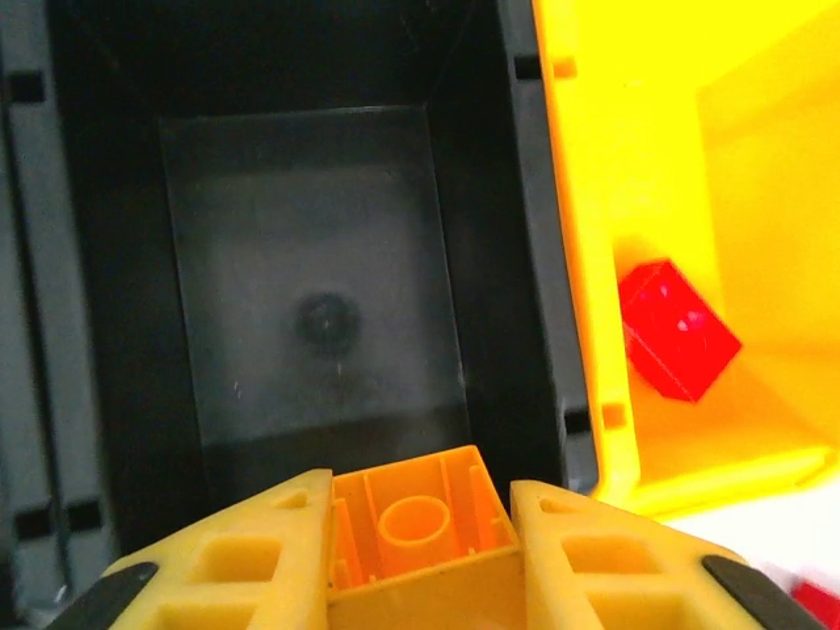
The estimated width of the red brick seen at (676, 330) is 4 centimetres.
Physically, the red brick seen at (676, 330) is about 5 centimetres in length.
In this image, the depth of the red brick seen at (676, 330) is roughly 19 centimetres.
For the glossy yellow-orange bin seen at (578, 197) versus the yellow-orange brick seen at (420, 525), the deeper object is the glossy yellow-orange bin.
The yellow-orange brick seen at (420, 525) and the glossy yellow-orange bin seen at (578, 197) are 9 centimetres apart.
